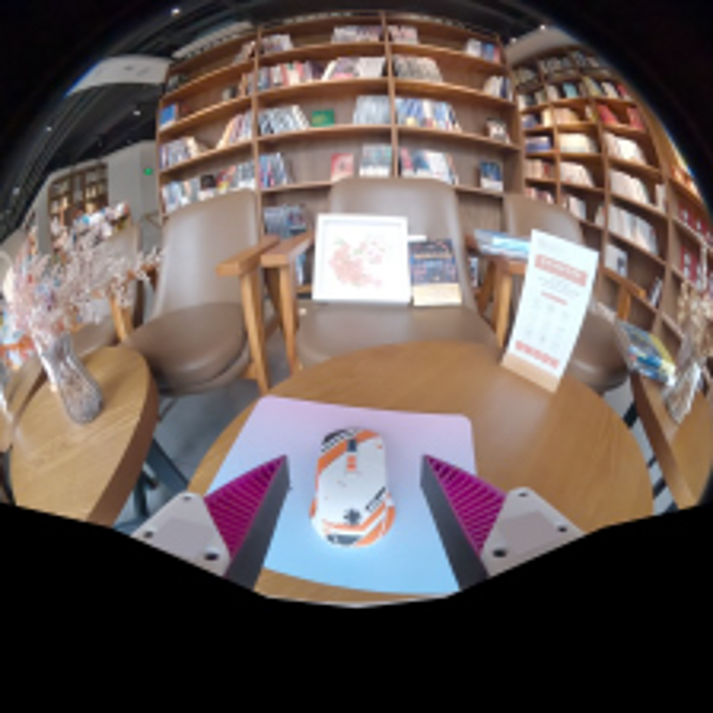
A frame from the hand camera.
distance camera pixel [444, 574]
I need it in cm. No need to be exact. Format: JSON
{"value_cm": 16}
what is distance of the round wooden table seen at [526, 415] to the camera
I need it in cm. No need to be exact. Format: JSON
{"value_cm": 31}
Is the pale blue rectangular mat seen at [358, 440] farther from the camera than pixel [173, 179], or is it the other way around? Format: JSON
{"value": "pixel [173, 179]"}
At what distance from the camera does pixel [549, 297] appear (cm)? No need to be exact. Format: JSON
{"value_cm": 31}
